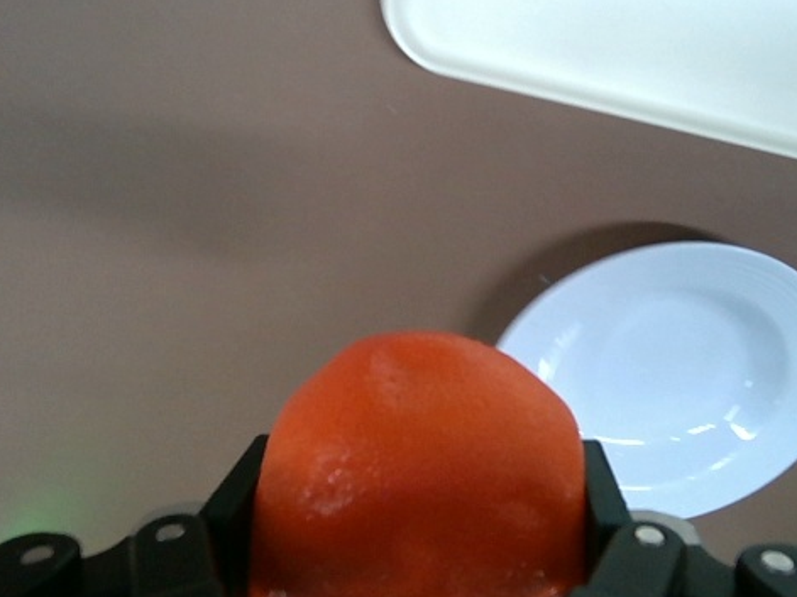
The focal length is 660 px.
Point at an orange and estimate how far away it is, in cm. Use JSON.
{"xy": [420, 499], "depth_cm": 11.7}
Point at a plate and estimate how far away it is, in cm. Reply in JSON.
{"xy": [691, 356], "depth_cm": 41.2}
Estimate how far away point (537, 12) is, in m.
0.313
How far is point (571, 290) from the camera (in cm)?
37.3
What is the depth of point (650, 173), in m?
0.360
